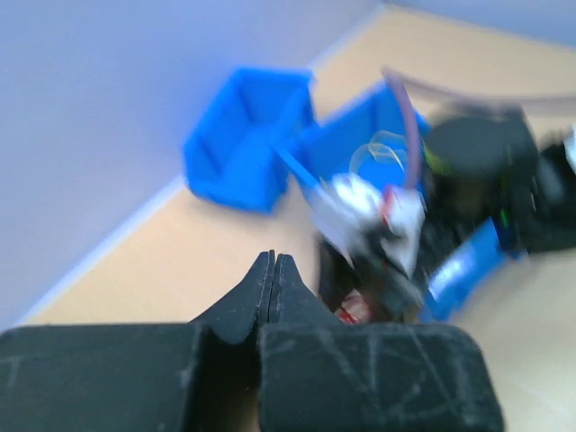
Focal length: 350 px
From the camera's viewpoint, the closer of the point at column 351, row 66 and the point at column 145, row 312 is the point at column 145, row 312.
A string stretched from the point at column 267, row 209 to the point at column 496, row 328 would measure 34.5 centimetres.
Of the point at column 274, row 50 and the point at column 267, row 209, the camera is farther from the point at column 274, row 50.
